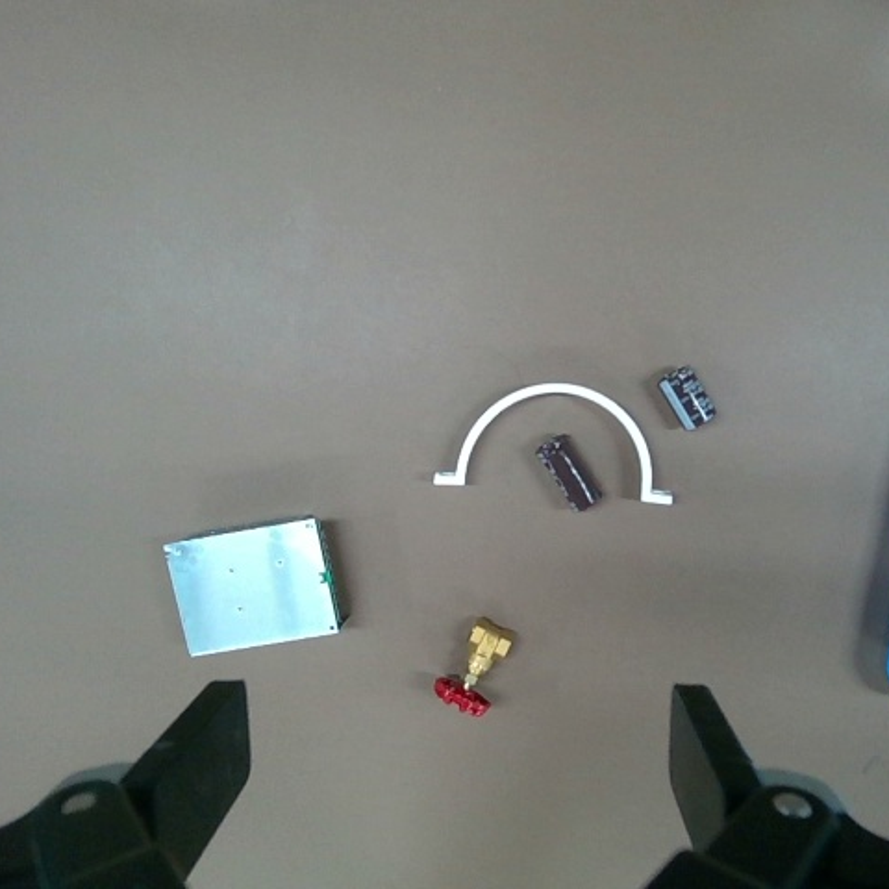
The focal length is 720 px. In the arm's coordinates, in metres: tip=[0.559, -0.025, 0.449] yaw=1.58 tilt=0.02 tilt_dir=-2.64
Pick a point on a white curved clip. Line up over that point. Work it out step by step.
White curved clip: pixel (454, 480)
Going straight down, the gripper lands at: (498, 488)
Gap right in the image: about -0.036 m
Gap up in the image: about 0.010 m
Image right, in the arm's axes = (cos(yaw), sin(yaw)) = (cos(1.58), sin(1.58)) = (-0.009, 1.000)
Image up, in the arm's axes = (-sin(yaw), cos(yaw)) = (-1.000, -0.009)
Move = gap right * image right + gap up * image up = -0.036 * (-0.009, 1.000) + 0.010 * (-1.000, -0.009) = (-0.010, -0.036) m
Goal = tip + move = (0.559, -0.025) + (-0.010, -0.036) = (0.549, -0.061) m
Length of the move = sqrt((-0.010)^2 + (-0.036)^2) = 0.037 m
Already lined up (within 0.02 m)? 0.037 >= 0.02, so no
